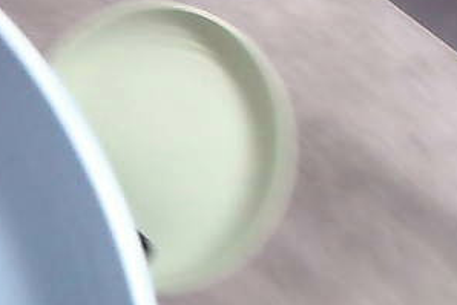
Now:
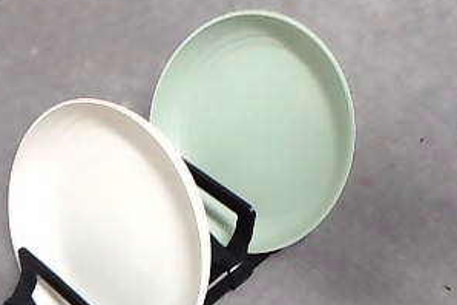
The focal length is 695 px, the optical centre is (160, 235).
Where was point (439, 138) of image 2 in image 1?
[326, 179]
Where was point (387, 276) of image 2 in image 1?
out of view
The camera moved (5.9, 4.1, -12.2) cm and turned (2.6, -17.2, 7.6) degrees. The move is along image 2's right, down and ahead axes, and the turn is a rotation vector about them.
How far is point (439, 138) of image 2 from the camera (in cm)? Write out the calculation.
Same point in image 1: (326, 179)
Lens distortion: small
Corrected for the turn = (326, 179) rotated by (-2.6, 17.2, -7.6) degrees = (561, 167)
Parallax in x = 561 − 439 = 122 px
Pixels from centre = 561 − 160 = 401 px
Depth = (focal length × move right − pixels from centre × move ahead) / parallax = (695 × 5.9 − 401 × (-12.2)) / 122 = (4100.5 − (-4892.2)) / 122 = 8992.7 / 122 = 73.7 cm
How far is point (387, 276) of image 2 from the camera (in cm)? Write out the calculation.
Same point in image 1: out of view, so can't triangulate
Estimated depth ≈ 61.2 cm
